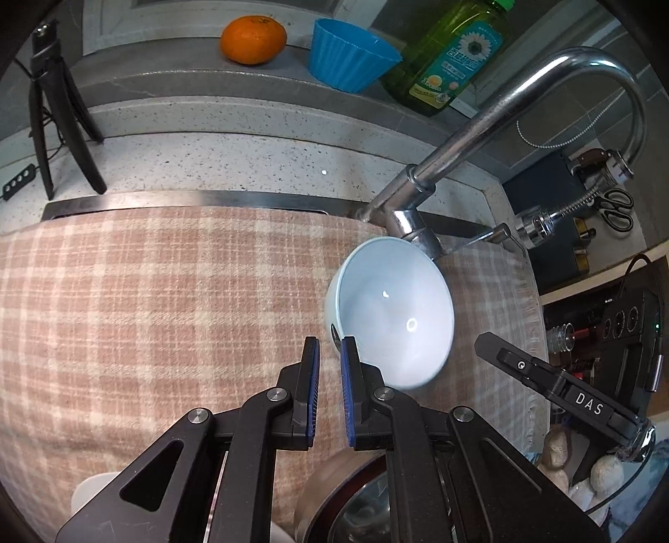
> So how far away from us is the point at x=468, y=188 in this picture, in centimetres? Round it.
About 45 cm.
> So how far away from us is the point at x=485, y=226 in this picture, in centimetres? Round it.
About 42 cm.
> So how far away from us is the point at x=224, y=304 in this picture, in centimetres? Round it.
About 18 cm.
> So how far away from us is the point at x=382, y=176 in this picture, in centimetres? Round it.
About 35 cm.
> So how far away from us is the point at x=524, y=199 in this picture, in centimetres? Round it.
About 42 cm.
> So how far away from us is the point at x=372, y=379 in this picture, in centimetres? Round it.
About 9 cm.
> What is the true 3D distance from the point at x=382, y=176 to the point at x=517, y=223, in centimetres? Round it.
About 20 cm.
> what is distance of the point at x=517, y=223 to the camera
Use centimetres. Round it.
About 27 cm.
